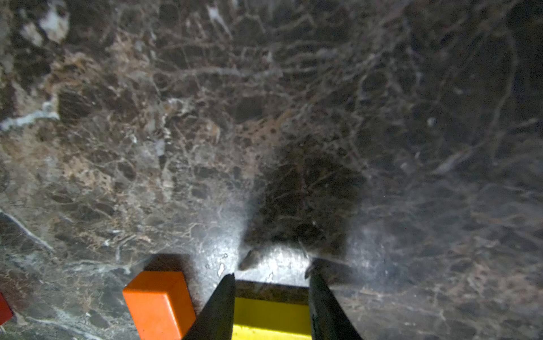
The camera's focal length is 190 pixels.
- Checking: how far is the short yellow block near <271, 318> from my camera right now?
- It's about 0.096m away.
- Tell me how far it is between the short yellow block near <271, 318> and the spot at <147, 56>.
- About 0.126m apart.
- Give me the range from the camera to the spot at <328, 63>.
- Estimated at 0.069m.
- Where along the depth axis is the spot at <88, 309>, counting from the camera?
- That's 0.138m.
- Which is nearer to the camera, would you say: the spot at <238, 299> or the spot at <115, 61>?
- It looks like the spot at <115, 61> is nearer.
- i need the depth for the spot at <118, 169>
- Approximately 0.098m.
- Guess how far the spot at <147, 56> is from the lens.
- The spot at <147, 56> sits about 0.080m away.
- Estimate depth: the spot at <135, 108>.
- I'd estimate 0.087m.
